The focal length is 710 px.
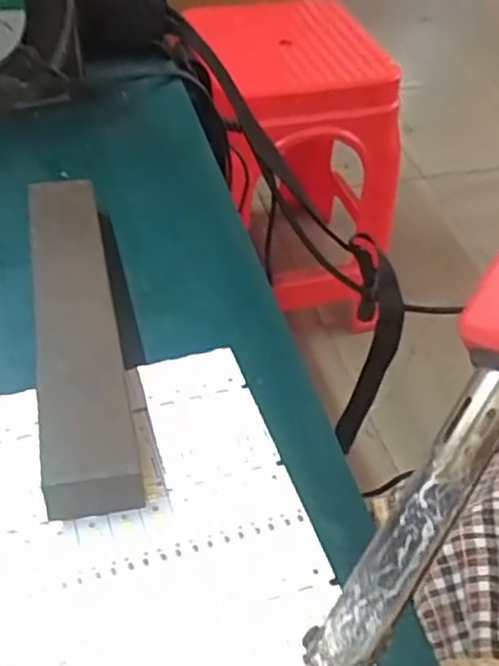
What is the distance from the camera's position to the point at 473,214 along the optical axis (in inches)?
61.27

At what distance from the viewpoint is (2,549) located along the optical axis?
0.751 feet

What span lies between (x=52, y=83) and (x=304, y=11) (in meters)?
0.816

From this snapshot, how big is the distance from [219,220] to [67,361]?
14.1 centimetres

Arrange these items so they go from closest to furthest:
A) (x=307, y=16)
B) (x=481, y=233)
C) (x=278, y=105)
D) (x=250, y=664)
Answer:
(x=250, y=664)
(x=278, y=105)
(x=307, y=16)
(x=481, y=233)

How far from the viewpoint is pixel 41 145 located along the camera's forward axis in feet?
1.333

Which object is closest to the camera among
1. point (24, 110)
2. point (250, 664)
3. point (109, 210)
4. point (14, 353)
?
point (250, 664)

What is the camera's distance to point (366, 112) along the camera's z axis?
3.501 feet

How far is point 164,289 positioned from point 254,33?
865 millimetres

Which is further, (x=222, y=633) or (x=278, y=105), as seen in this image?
(x=278, y=105)

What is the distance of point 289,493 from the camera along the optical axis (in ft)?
0.827

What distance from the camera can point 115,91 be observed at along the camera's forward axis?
0.447m

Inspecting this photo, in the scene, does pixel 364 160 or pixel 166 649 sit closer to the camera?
pixel 166 649

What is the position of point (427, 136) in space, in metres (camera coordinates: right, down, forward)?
(0.436, -0.481, 1.809)

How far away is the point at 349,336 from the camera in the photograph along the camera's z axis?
1.313m

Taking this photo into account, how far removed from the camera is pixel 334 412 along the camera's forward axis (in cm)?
127.1

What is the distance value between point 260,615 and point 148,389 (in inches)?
3.91

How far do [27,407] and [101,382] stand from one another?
3.4 centimetres

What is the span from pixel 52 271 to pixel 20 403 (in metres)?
0.059

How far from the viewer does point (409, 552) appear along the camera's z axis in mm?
168

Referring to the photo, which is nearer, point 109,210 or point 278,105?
point 109,210

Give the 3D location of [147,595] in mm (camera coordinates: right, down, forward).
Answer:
(-33, 83, 222)

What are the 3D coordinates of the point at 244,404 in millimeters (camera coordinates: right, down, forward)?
(-2, 28, 280)
